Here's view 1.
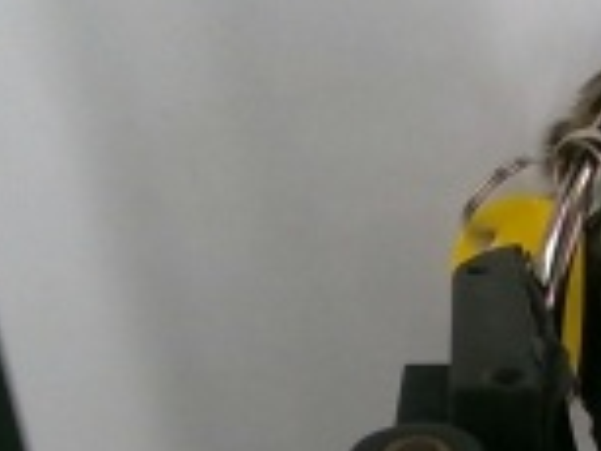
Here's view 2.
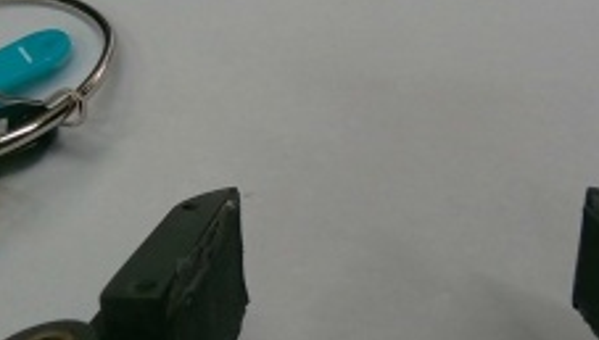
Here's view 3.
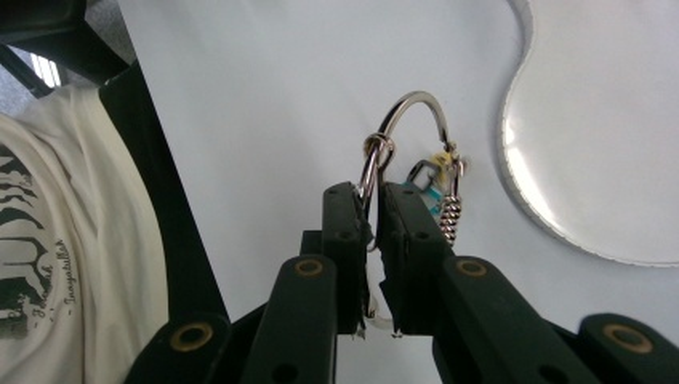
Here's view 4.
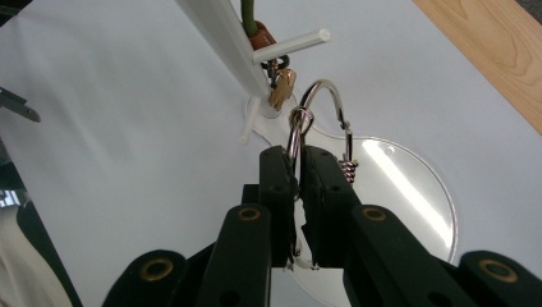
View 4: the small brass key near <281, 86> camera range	0.232m
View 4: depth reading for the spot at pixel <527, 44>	0.285m
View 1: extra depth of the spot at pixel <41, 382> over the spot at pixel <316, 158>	0.022m
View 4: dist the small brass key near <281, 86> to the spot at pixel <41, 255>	0.452m
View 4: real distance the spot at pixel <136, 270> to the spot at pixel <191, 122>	0.282m
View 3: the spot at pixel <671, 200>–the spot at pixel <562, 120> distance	0.078m
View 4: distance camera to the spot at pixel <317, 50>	0.304m
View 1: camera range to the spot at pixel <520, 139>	0.126m
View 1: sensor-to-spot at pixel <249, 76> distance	0.144m
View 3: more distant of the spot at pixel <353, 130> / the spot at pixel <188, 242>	The spot at pixel <188, 242>
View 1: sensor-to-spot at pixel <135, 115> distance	0.152m
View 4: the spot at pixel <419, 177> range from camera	0.266m
